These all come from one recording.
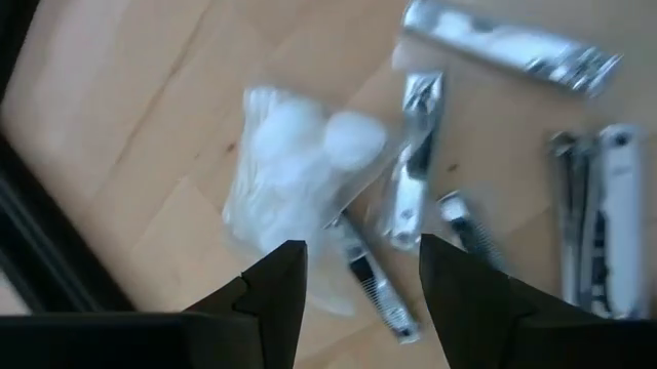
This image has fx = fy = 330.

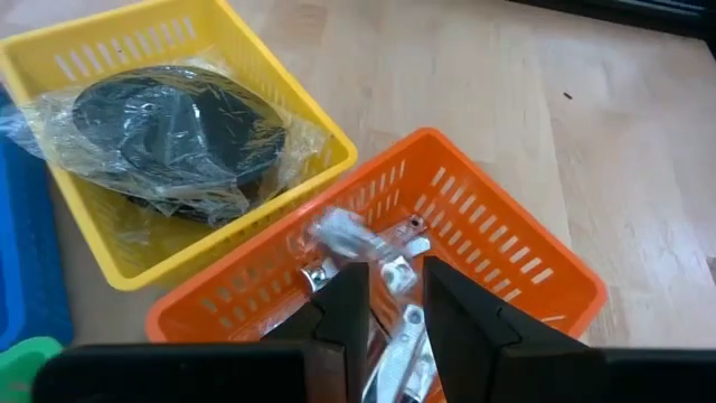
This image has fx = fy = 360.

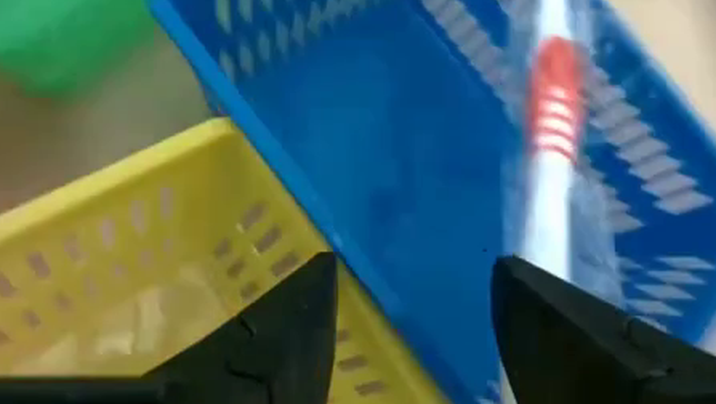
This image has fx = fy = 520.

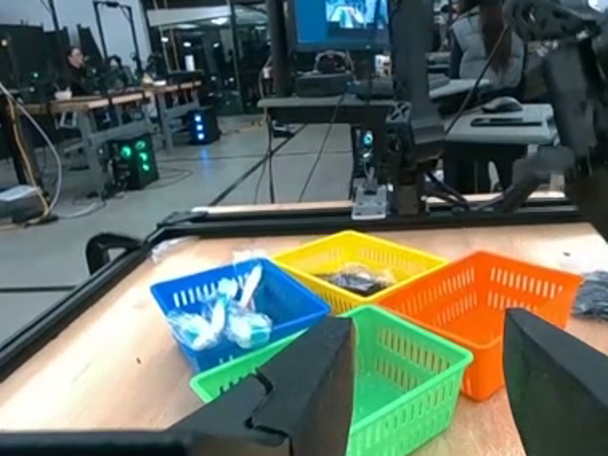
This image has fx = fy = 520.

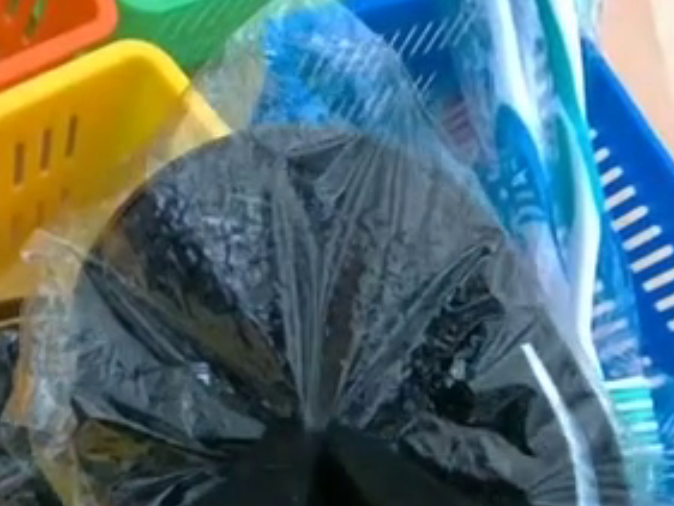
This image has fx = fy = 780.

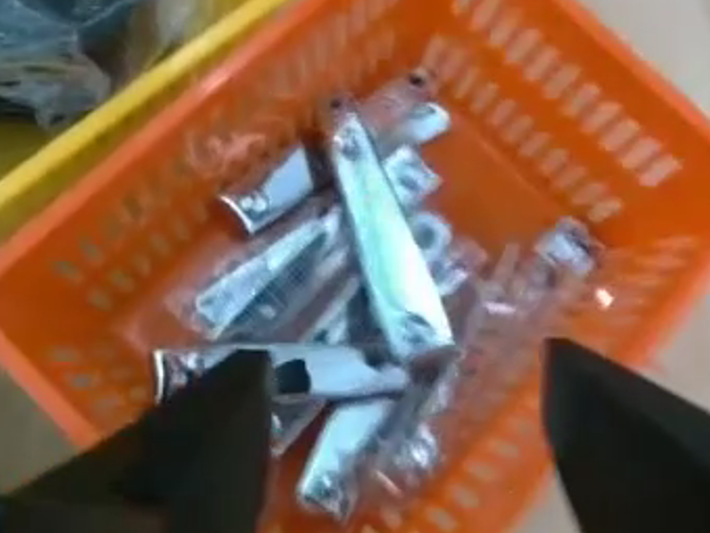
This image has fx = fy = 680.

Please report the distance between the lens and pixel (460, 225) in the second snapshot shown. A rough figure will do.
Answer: It's about 0.20 m away.
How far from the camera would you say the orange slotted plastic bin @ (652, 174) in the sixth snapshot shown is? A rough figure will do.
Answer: It's roughly 0.18 m from the lens.
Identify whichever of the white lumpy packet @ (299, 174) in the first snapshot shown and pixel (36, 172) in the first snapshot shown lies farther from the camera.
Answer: Pixel (36, 172) in the first snapshot shown sits farther back.
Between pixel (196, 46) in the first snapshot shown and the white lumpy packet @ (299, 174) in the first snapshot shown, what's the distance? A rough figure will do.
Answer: Estimated: 0.10 m.
